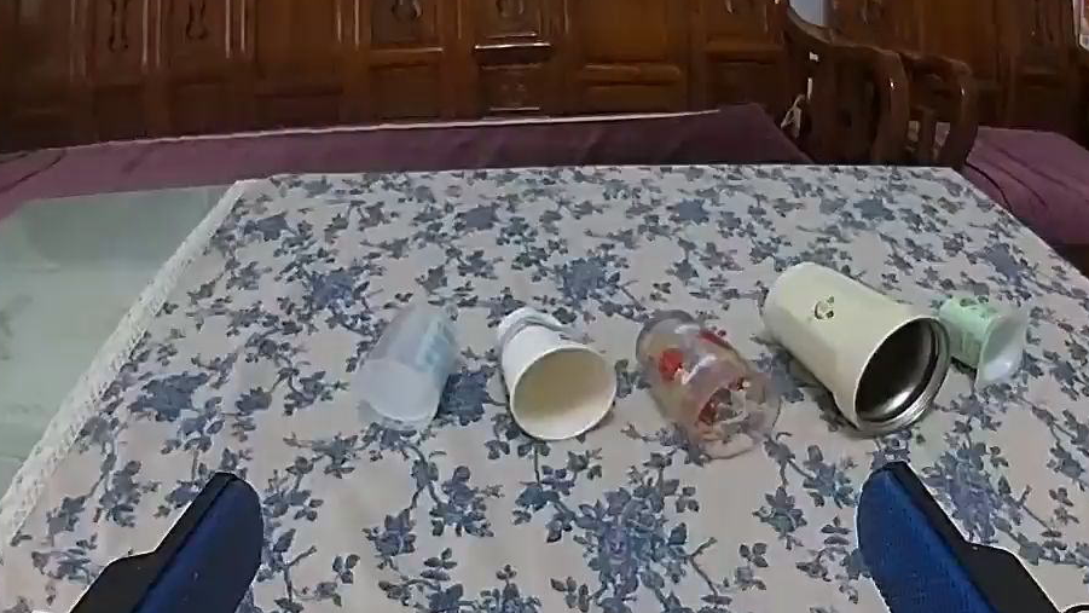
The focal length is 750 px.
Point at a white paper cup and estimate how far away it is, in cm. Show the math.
Position in the image: (560, 385)
Opposite edges: (513, 418), (576, 340)
Span in pixels = sqrt((576 - 513)^2 + (418 - 340)^2) = 100 px
Physical span ≈ 6.6 cm
Distance = focal length * physical span / span in pixels = 750 * 6.6 / 100 = 49.5 cm
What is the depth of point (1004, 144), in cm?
136.5
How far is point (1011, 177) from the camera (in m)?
1.166
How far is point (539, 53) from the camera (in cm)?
150.6
